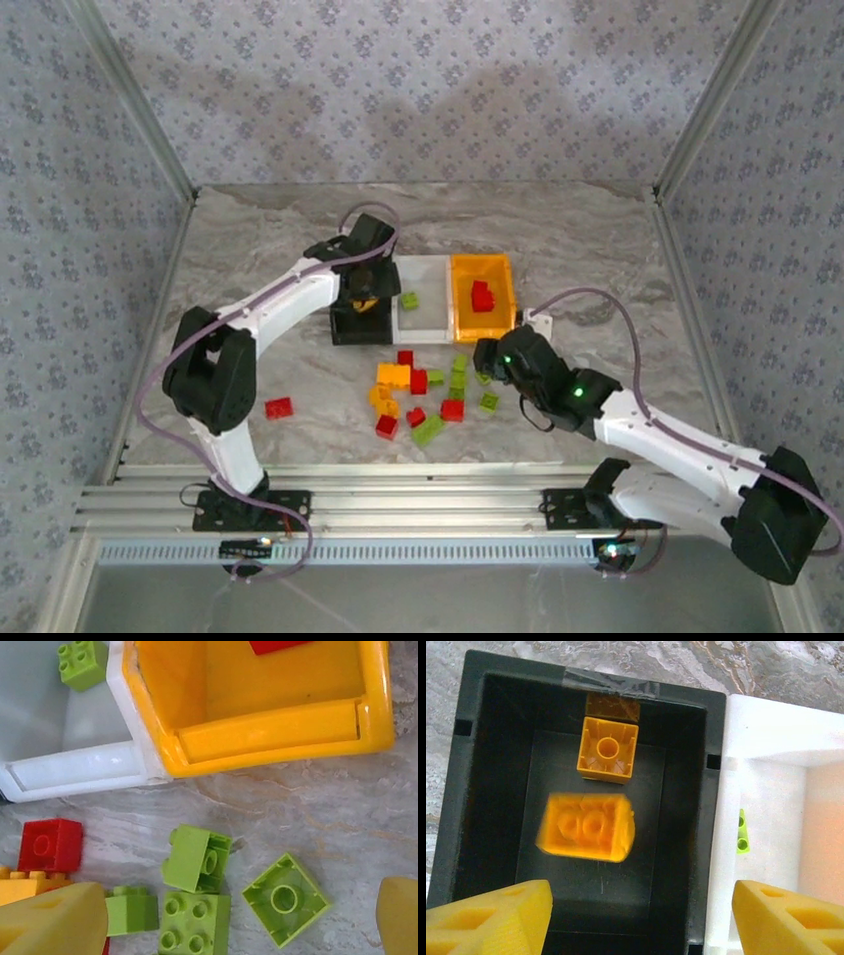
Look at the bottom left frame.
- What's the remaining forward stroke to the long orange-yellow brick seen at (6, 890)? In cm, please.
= 11.1
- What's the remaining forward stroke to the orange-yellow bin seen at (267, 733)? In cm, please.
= 11.4
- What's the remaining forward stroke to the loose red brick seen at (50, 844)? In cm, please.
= 13.2
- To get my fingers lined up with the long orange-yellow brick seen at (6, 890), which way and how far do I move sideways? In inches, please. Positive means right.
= -5.5
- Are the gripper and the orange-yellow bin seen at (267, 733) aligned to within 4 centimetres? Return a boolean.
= True
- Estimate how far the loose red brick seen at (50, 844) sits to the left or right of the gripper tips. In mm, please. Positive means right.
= -118
